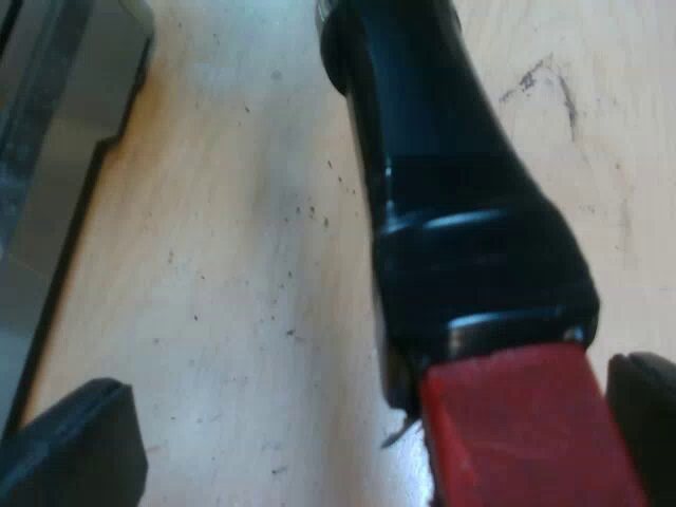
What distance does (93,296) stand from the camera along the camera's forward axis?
27.4 cm

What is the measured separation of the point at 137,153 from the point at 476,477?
0.27 m

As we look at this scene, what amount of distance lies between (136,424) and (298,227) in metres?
0.17

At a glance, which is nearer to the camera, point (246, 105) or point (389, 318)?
point (389, 318)

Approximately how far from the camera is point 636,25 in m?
0.32

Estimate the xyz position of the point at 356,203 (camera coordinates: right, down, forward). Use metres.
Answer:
(0.004, -0.030, 0.286)

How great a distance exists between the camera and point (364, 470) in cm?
24.3

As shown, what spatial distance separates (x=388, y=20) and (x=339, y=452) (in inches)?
6.94

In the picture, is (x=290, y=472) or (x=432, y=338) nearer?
(x=432, y=338)

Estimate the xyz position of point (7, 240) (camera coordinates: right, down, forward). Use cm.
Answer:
(-12.2, -1.1, 23.3)

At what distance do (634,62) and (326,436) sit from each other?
0.741ft

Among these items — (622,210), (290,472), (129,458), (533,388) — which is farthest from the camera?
(622,210)

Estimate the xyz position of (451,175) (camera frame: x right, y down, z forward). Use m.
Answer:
(0.015, -0.013, 0.090)

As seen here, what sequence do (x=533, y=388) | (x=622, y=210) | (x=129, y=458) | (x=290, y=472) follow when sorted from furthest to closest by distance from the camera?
(x=622, y=210)
(x=290, y=472)
(x=129, y=458)
(x=533, y=388)

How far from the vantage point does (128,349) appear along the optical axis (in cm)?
26.4

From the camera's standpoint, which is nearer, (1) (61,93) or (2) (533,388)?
(2) (533,388)

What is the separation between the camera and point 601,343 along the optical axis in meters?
0.26

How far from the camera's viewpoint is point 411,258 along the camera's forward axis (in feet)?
0.28

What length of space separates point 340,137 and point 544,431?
240mm

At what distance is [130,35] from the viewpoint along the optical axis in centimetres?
29.1

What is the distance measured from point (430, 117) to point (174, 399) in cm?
19.3

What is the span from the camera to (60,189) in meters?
0.26

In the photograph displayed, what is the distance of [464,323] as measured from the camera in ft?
0.26
